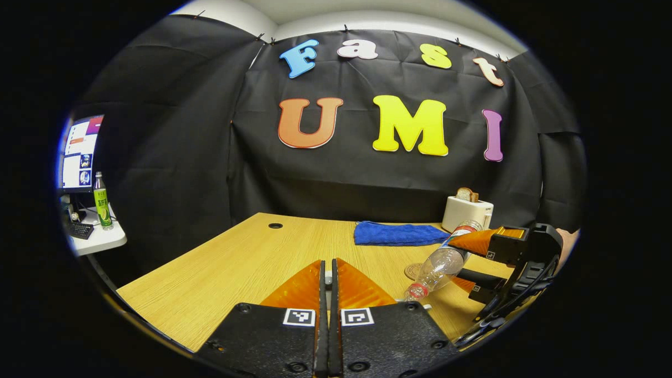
- how far the spot at pixel [298, 127] from the spot at pixel [447, 291]
[centimeters] No need to be exact. Answer in JSON.
- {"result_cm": 85}
- How far into the scene is the spot at pixel [449, 166], counting from the camera? [centimeters] No need to be exact. Answer in JSON.
- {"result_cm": 64}
- Now find how far the spot at pixel [227, 248] is from the spot at pixel [286, 184]. [centimeters] No need to be exact. Answer in JSON.
- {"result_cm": 43}
- please estimate depth for the spot at pixel [227, 248]
[centimeters] No need to be exact. Answer in JSON.
- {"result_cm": 38}
- I want to know how far the spot at pixel [400, 97] is from the camera. [centimeters] No need to be exact. Answer in JSON.
- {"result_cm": 66}
- Compare the spot at pixel [286, 184] with the spot at pixel [447, 291]: which one is closer to the camera? Answer in JSON.
- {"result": "spot at pixel [447, 291]"}
